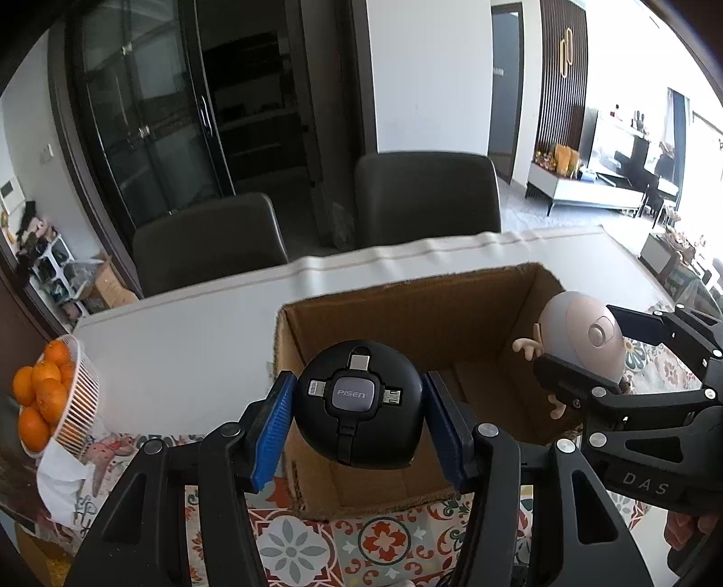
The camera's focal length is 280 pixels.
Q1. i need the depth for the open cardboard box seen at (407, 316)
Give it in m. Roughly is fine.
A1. Roughly 0.23 m from the viewpoint.

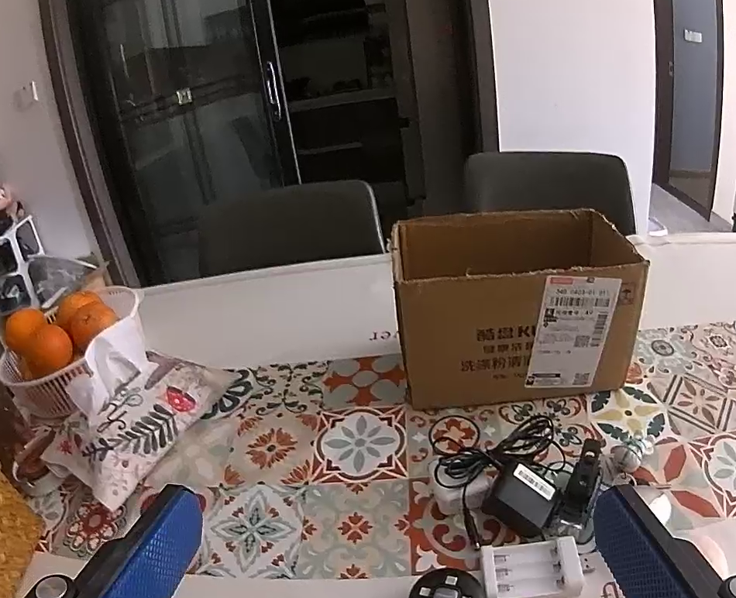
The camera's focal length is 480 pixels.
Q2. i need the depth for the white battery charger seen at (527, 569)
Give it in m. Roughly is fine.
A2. Roughly 0.30 m from the viewpoint.

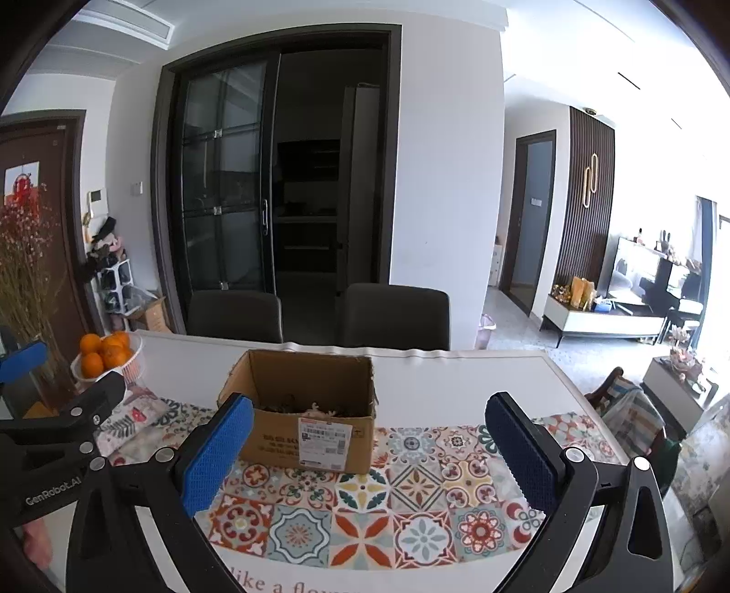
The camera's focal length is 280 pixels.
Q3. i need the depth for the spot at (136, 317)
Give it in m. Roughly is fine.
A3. Roughly 1.47 m from the viewpoint.

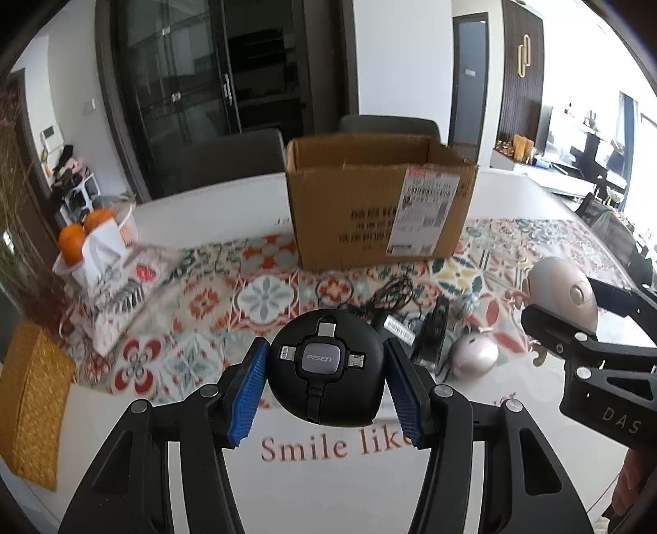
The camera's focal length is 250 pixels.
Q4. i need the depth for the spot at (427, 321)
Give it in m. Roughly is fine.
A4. Roughly 0.27 m from the viewpoint.

